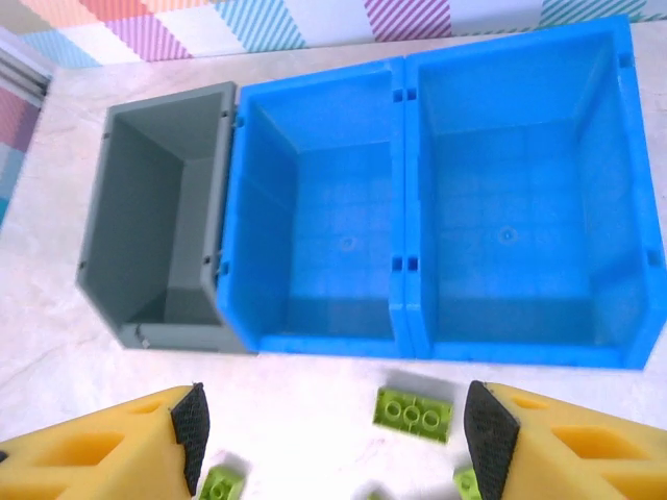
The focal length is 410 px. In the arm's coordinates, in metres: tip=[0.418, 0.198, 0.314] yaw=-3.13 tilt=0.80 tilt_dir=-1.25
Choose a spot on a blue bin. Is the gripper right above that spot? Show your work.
Blue bin: pixel (417, 199)
Going straight down, the gripper lands at: (434, 382)
Error right in the picture ≈ 0.006 m (measured in the arm's xy plane; from this camera angle, the point appears left of the landing spot)
Error up in the picture ≈ 0.127 m
Picture right, in the arm's axes = (cos(yaw), sin(yaw)) = (cos(-3.13), sin(-3.13)) = (-1.000, -0.012)
Picture up, in the arm's axes = (-sin(yaw), cos(yaw)) = (0.012, -1.000)
Move = error right × picture right + error up × picture up = 0.006 × (-1.000, -0.012) + 0.127 × (0.012, -1.000) = (-0.004, -0.127) m
Target = tip + move = (0.418, 0.198) + (-0.004, -0.127) = (0.414, 0.071) m
Distance to move = √((-0.004)² + (-0.127)²) = 0.127 m
Lined up (within 0.02 m)? 0.127 ≥ 0.02, so no
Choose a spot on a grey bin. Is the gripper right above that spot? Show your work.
Grey bin: pixel (157, 219)
Going straight down, the gripper lands at: (434, 382)
Error right in the picture ≈ -0.297 m
Error up in the picture ≈ 0.181 m
Picture right, in the arm's axes = (cos(yaw), sin(yaw)) = (cos(-3.13), sin(-3.13)) = (-1.000, -0.012)
Picture up, in the arm's axes = (-sin(yaw), cos(yaw)) = (0.012, -1.000)
Move = error right × picture right + error up × picture up = -0.297 × (-1.000, -0.012) + 0.181 × (0.012, -1.000) = (0.299, -0.177) m
Target = tip + move = (0.418, 0.198) + (0.299, -0.177) = (0.717, 0.021) m
Distance to move = √(0.299² + (-0.177)²) = 0.347 m
Lined up (within 0.02 m)? 0.347 ≥ 0.02, so no
